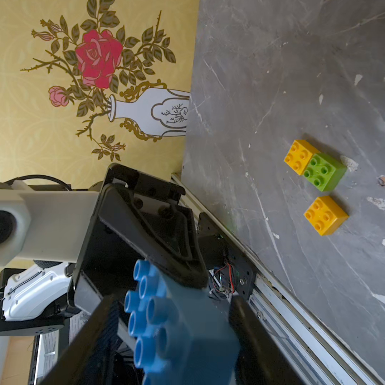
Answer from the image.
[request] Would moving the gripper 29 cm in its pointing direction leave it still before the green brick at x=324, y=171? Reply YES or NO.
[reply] NO
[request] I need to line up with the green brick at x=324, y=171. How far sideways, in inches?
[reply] right: 7.0 in
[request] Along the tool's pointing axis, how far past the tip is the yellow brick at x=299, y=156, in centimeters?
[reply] 22.3 cm
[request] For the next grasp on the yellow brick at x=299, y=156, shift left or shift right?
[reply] right
